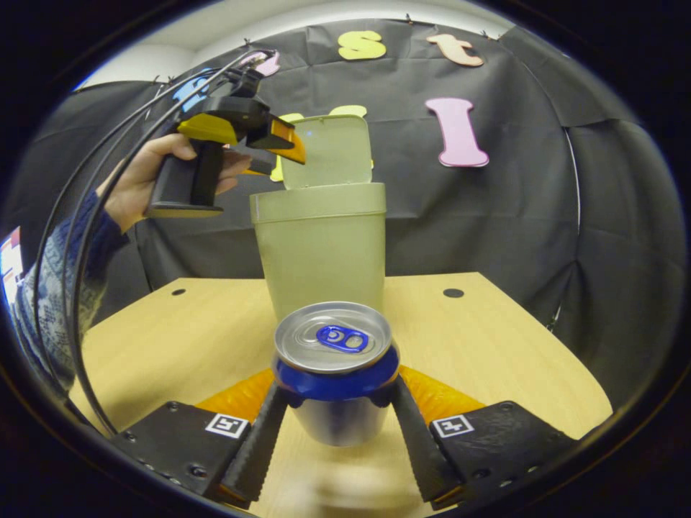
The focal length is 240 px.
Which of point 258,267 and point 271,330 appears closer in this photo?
point 271,330

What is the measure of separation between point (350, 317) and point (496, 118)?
2.821ft

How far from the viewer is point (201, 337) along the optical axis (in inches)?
15.72

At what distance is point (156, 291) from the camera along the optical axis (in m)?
0.663

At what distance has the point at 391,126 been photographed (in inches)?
24.45

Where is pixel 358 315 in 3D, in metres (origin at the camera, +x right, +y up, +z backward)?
(0.006, -0.030, -0.106)

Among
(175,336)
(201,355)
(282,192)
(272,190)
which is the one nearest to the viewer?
(282,192)

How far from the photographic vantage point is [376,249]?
0.317 m

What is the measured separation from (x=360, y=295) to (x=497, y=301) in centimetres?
38.2

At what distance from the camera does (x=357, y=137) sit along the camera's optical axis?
0.421 meters

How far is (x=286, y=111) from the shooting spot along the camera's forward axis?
659 millimetres

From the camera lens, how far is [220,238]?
76.0 cm

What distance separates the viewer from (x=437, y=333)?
1.274 feet

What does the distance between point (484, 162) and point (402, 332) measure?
60.7 cm

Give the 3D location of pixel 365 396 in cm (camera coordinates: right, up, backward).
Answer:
(0.9, -6.7, -8.3)

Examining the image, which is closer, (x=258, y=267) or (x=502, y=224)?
(x=502, y=224)

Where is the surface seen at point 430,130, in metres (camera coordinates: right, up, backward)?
(0.268, 0.464, -0.585)

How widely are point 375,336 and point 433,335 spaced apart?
1.133ft

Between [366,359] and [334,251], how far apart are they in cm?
23.7

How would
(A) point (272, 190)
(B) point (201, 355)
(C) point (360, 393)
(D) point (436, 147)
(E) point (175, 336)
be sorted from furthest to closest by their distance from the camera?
(A) point (272, 190)
(D) point (436, 147)
(E) point (175, 336)
(B) point (201, 355)
(C) point (360, 393)

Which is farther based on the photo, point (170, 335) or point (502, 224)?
point (502, 224)

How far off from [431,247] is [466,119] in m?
0.509

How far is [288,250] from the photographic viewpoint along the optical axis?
31.7 centimetres
